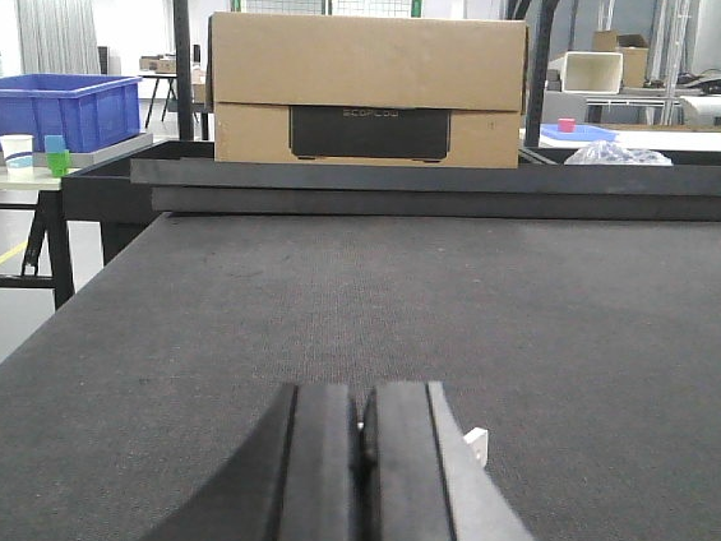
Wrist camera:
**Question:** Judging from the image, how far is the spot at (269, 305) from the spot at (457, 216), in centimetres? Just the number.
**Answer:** 42.9

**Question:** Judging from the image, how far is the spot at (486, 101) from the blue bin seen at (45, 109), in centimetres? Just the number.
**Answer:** 95.7

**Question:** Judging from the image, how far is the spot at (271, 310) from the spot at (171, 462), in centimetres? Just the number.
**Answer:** 23.6

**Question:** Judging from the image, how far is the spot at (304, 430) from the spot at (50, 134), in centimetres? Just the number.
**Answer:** 145.2

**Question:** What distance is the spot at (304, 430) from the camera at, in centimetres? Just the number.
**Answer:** 9.1

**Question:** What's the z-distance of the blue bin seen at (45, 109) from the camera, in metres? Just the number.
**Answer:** 1.330

